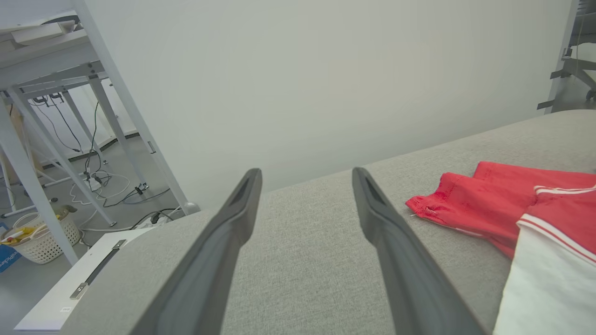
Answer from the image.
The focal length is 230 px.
The pale wall seen at (326, 70) — depth? (Unit: metres) -> about 0.566 m
Is the spot at pixel (497, 27) at less than 0.2 m from the camera? -> no
Is the distance from the camera to the spot at pixel (145, 162) greater than the distance to the spot at pixel (100, 323)? -> yes
From the viewpoint of this shot, is the spot at pixel (126, 205) under 0.81 m away? -> no
What's the depth to the spot at pixel (499, 130)? (Unit: metres) -> about 0.474 m
What's the camera depth reading for the spot at pixel (46, 272)? (Unit: metres) -> about 0.918 m
how far is the spot at pixel (46, 272) from the spot at pixel (247, 83) in real life
(Unit: metres) -> about 1.235 m
